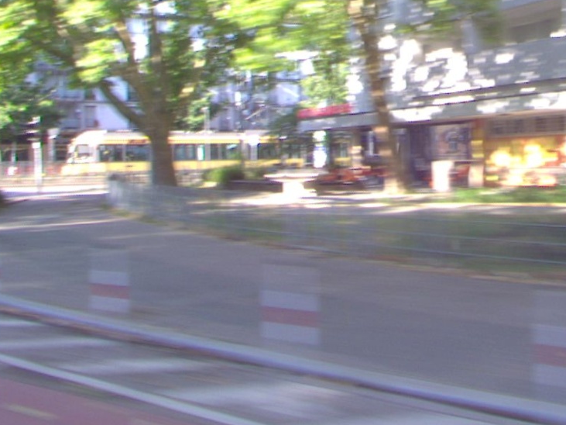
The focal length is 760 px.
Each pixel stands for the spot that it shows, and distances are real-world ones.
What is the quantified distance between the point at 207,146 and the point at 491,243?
5080 centimetres

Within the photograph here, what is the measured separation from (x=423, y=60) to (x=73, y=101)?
4906cm

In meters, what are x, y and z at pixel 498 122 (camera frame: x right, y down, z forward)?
(8.78, -3.52, 30.01)

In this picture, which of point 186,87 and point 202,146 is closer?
point 186,87

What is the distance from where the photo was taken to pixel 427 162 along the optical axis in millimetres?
33270

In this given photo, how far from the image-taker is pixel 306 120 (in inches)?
1551

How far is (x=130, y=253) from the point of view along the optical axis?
507 inches

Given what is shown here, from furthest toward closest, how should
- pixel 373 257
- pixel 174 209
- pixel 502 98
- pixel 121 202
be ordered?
1. pixel 502 98
2. pixel 121 202
3. pixel 174 209
4. pixel 373 257

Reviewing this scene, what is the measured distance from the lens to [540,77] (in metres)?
25.9

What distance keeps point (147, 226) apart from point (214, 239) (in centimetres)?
318

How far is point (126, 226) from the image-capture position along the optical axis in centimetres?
1775

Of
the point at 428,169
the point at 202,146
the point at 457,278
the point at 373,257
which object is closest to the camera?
the point at 457,278

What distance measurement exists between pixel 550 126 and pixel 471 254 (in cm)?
1787

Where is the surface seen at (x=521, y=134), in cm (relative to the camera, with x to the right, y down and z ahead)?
(908, -285, 2786)

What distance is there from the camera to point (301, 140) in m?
42.3

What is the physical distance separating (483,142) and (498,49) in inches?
145

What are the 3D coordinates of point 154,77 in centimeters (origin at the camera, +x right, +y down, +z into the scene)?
(-495, -521, 3173)

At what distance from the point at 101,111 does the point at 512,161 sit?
184 ft

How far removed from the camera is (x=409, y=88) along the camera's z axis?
33413 mm

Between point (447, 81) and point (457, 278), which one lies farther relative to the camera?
point (447, 81)

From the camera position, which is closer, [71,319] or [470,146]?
[71,319]

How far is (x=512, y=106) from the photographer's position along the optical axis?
25251 mm

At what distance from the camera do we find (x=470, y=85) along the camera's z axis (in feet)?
97.0
